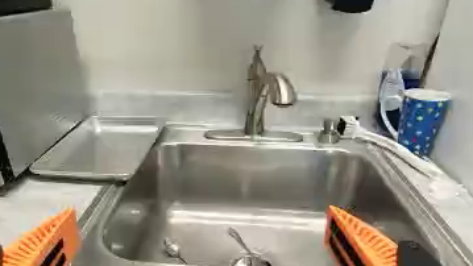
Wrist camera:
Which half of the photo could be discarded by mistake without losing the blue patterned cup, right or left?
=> left
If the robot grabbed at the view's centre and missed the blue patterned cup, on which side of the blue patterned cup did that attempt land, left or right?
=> left
